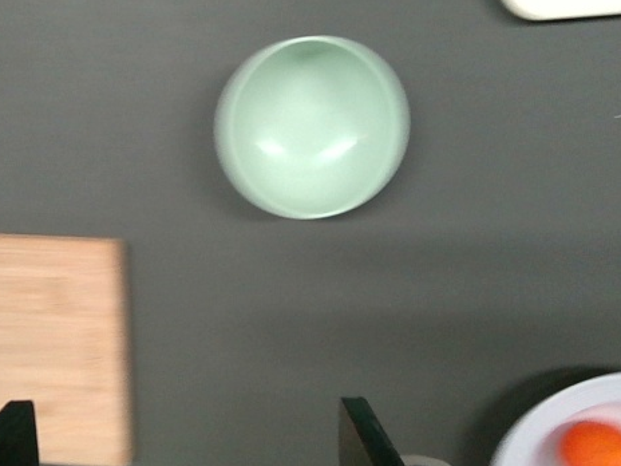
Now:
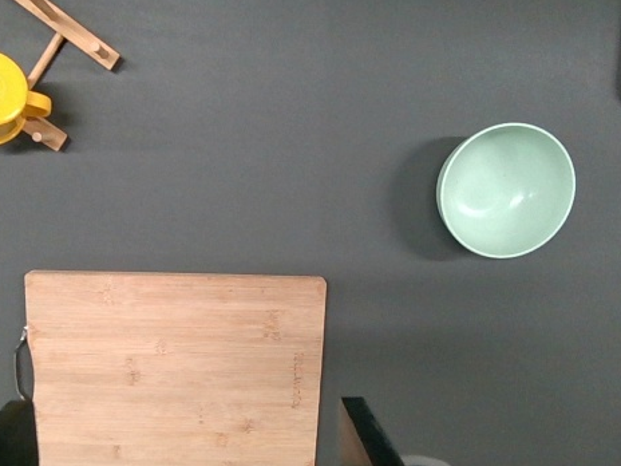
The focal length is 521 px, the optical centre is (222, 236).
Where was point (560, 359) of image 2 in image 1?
[417, 346]
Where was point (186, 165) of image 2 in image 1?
out of view
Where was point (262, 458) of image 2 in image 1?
[63, 446]
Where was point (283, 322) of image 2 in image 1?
[68, 291]
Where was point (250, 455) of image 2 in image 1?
[49, 442]
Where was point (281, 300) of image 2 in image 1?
[63, 265]
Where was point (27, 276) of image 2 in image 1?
out of view
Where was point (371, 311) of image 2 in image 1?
[177, 281]
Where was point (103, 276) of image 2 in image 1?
out of view
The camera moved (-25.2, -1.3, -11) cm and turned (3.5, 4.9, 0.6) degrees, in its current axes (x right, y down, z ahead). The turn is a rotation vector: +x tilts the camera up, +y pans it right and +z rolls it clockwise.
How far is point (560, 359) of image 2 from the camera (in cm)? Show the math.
In image 1: (417, 346)
Lens distortion: small
With the camera's turn undone = (417, 346) rotated by (-3.5, -4.9, -0.6) degrees = (371, 374)
Shift in x = 371 - 560 = -189 px
Pixels from centre = 371 - 222 = 149 px
Depth = (focal length * move right - pixels from centre * move ahead) / shift = (521 * (-25.2) - 149 * (-11)) / (-189) = (-13129.2 - (-1639)) / (-189) = -11490.2 / (-189) = 60.8 cm
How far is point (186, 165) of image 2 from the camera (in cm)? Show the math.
In image 1: out of view, so can't triangulate
Depth ≈ 55.8 cm
